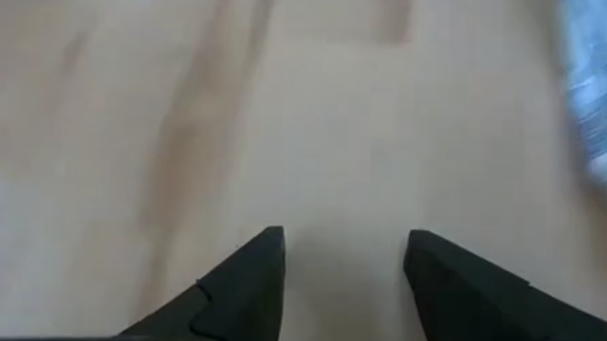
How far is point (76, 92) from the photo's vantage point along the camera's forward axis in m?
0.13

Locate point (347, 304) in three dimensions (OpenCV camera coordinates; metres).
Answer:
(0.011, 0.032, 0.107)

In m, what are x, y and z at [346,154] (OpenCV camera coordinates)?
(0.011, -0.004, 0.120)

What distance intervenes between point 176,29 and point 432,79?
7.7cm

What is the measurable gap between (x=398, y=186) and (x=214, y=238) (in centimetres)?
4.9

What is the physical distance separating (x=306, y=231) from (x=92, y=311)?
0.06m

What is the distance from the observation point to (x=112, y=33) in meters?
0.14

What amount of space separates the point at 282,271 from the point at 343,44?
0.227 ft

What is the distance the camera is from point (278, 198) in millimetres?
116

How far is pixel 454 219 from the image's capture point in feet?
0.37

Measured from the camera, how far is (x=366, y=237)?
11.2 cm

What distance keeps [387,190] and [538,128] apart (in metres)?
0.04

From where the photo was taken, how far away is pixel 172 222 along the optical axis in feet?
0.38

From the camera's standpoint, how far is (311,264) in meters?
0.11

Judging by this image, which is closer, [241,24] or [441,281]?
[441,281]

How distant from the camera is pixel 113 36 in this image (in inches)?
5.30

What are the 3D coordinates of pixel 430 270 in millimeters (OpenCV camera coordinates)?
(26, 21, 92)

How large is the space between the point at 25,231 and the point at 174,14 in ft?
0.24

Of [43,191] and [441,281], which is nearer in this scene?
[441,281]

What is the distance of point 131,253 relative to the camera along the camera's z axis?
11.3 cm

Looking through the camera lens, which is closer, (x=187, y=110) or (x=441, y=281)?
(x=441, y=281)
